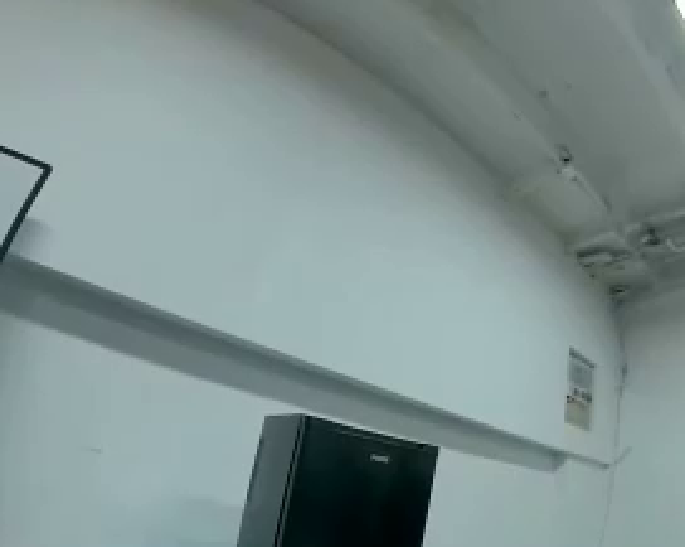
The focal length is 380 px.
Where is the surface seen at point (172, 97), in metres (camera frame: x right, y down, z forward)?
(-0.663, -0.700, 1.491)

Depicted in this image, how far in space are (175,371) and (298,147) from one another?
1.026 metres

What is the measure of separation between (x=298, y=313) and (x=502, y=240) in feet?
4.583

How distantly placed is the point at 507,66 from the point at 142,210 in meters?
1.901

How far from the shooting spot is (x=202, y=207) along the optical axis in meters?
1.412

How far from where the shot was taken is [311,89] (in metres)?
1.833

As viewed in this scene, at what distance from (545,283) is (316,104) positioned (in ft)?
5.729

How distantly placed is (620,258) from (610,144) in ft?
3.035

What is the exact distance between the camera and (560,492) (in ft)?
6.359

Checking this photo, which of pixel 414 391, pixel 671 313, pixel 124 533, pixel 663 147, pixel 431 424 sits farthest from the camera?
pixel 671 313

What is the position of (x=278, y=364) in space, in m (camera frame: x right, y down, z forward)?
(-0.259, 0.346, 1.484)

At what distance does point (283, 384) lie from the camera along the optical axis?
4.809 ft

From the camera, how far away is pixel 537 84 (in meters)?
1.989

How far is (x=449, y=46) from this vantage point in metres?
1.716

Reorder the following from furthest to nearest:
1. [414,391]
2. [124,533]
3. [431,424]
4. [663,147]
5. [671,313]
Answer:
[671,313] > [663,147] > [431,424] > [414,391] > [124,533]

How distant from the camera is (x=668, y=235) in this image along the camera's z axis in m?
2.185

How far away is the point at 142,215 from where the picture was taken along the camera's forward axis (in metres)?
1.300

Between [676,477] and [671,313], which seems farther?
[671,313]

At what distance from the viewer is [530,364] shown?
6.629 feet

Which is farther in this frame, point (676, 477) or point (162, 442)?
point (676, 477)

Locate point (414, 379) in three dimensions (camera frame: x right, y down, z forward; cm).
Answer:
(30.7, 45.5, 159.5)

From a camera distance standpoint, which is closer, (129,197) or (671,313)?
(129,197)

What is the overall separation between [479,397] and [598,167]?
1.736 metres
